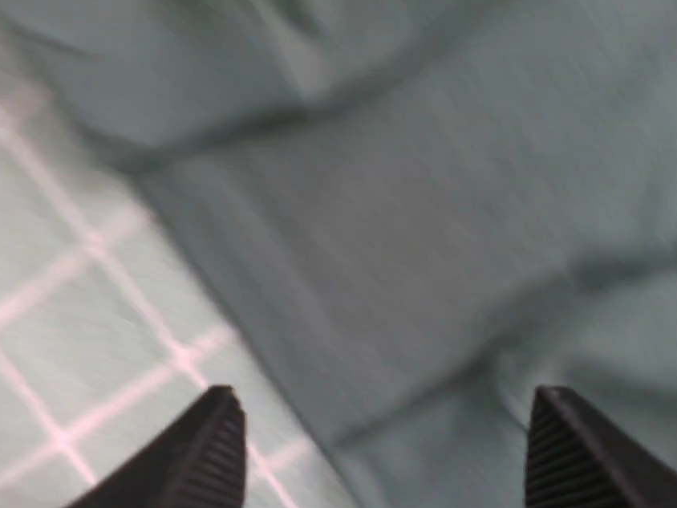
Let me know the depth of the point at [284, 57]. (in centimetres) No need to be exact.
I'd say 18 cm.
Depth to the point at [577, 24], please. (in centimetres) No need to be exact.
17 cm or so.
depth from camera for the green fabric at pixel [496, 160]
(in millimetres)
Maybe 179 mm.
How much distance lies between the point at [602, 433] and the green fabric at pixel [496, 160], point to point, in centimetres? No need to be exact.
The distance is about 10 cm.
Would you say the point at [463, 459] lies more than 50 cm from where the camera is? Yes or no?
No.
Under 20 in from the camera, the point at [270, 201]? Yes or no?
Yes.
